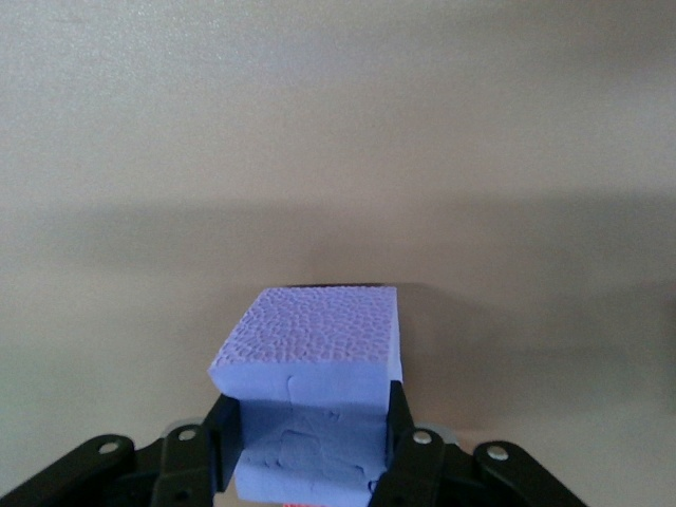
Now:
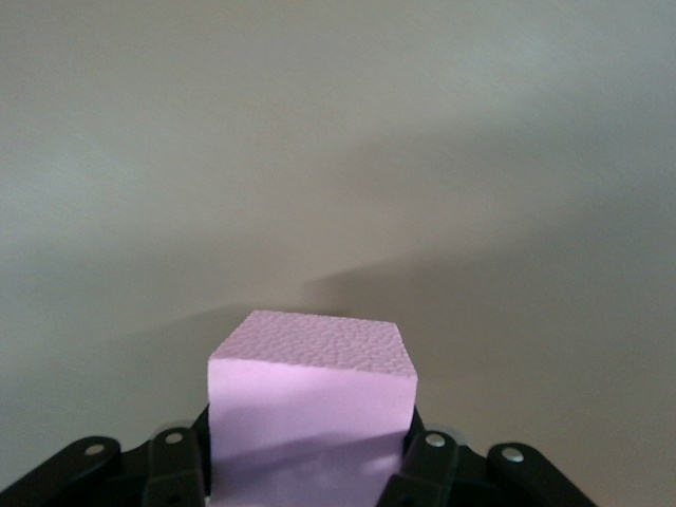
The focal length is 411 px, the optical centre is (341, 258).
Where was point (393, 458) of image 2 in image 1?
moved
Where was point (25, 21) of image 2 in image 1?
out of view
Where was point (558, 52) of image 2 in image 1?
out of view
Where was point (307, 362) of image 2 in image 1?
moved
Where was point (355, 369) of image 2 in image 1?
moved
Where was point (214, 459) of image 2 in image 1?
on the gripper
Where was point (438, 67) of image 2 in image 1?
out of view
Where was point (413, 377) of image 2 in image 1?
moved
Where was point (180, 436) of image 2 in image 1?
on the gripper
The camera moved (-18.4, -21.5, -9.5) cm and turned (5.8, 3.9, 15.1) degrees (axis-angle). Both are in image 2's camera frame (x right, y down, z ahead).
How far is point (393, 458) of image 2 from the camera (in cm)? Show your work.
In image 1: it moved, so can't triangulate
Estimated depth ~ 11.5 cm
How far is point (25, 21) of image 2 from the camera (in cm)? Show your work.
In image 1: out of view, so can't triangulate
Estimated depth ~ 18.0 cm
